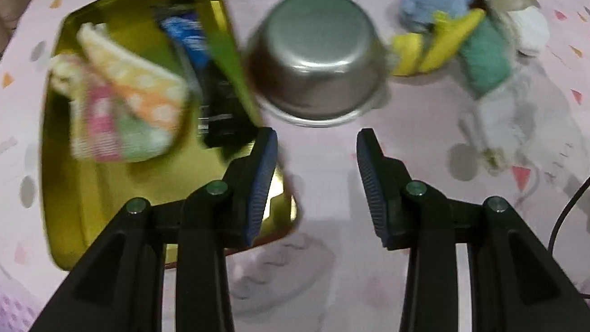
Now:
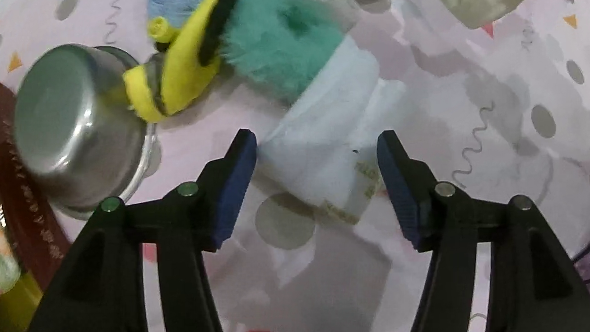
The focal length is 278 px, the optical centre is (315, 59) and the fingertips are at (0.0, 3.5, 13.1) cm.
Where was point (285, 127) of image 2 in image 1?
[478, 105]
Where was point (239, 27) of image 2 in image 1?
[477, 37]
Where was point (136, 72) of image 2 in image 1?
[414, 38]
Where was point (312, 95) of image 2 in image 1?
[492, 94]
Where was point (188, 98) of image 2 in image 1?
[434, 67]
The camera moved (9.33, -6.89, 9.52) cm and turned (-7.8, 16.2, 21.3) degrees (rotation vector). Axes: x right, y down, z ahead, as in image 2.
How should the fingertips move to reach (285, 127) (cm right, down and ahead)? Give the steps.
Same point in image 1: (478, 105)
Lens distortion: too large to triangulate
Estimated depth ≈ 12.0 cm
Right of the camera = (x - centre x) * depth / focal length = (285 - 315) * 12.0 / 278 = -1.3 cm
Down from the camera = (y - centre y) * depth / focal length = (127 - 59) * 12.0 / 278 = 2.9 cm
Offset = (right, down, depth) - fingertips = (-1.3, 2.9, 12.0) - (0.0, 3.5, 13.1) = (-1.3, -0.6, -1.1) cm
If I closed now, would that point be between the fingertips? yes
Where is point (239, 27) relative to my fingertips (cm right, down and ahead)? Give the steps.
Same point in image 1: (477, 37)
Lens distortion: too large to triangulate
Estimated depth ≈ 13.1 cm
Right of the camera = (x - centre x) * depth / focal length = (239 - 315) * 13.1 / 278 = -3.6 cm
Down from the camera = (y - centre y) * depth / focal length = (27 - 59) * 13.1 / 278 = -1.5 cm
Offset = (right, down, depth) - fingertips = (-3.6, -1.5, 13.1) - (0.0, 3.5, 13.1) = (-3.6, -5.0, 0.0) cm
If I closed now, would that point be between the fingertips? no
